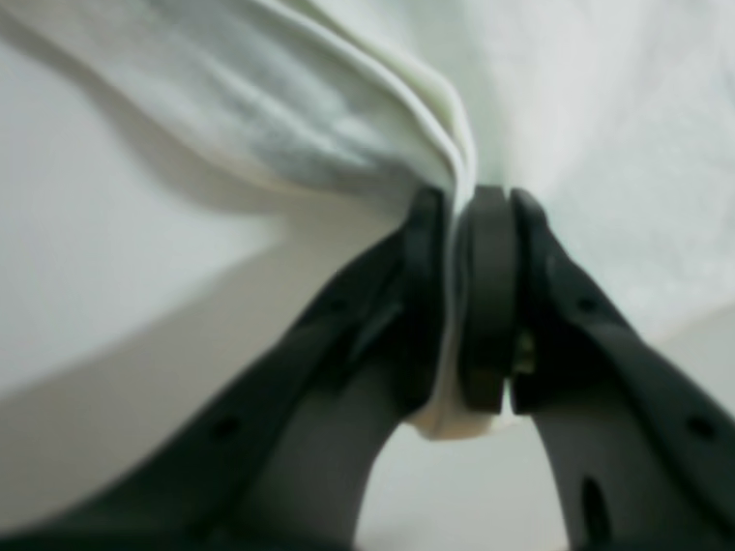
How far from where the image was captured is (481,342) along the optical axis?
93mm

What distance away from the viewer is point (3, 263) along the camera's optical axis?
0.205m

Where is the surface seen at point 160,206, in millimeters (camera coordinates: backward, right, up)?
(-185, -65, 23)

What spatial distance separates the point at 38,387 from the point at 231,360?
7.5cm

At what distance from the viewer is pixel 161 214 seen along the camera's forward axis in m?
0.186

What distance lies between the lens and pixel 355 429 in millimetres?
88

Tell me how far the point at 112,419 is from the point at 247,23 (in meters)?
0.163

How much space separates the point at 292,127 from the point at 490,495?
16.3cm

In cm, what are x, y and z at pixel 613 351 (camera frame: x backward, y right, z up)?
(-6.9, 3.4, -1.1)

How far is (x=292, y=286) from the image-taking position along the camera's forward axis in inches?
7.37

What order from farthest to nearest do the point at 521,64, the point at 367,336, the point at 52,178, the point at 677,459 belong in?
the point at 52,178, the point at 521,64, the point at 367,336, the point at 677,459

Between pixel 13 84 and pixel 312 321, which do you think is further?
pixel 13 84

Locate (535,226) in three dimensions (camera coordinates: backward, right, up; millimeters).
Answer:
(-99, 33, 10)

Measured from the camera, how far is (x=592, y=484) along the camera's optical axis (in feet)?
0.252

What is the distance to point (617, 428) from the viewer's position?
66mm

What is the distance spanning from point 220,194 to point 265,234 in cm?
1.8

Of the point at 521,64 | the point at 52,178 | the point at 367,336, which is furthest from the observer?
the point at 52,178

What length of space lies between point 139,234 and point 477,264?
0.136 metres

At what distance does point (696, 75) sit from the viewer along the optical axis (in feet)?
0.414

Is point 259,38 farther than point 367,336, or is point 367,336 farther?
point 259,38

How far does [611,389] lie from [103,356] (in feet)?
0.644

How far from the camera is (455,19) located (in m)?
0.130

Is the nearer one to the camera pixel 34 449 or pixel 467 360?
pixel 467 360
